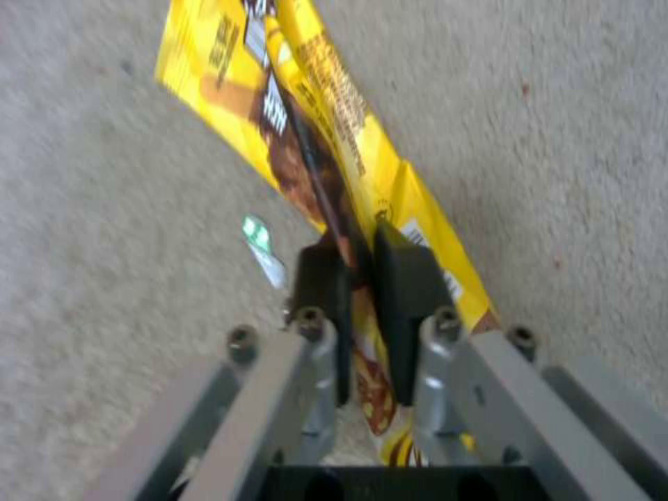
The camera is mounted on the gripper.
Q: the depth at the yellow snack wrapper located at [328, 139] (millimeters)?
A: 112 millimeters
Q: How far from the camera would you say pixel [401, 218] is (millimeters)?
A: 126 millimeters
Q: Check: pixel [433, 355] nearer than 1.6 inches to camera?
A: no
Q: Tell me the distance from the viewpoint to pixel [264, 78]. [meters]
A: 0.117 meters
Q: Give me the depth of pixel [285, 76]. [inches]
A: 4.4 inches
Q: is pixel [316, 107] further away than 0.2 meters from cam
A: no
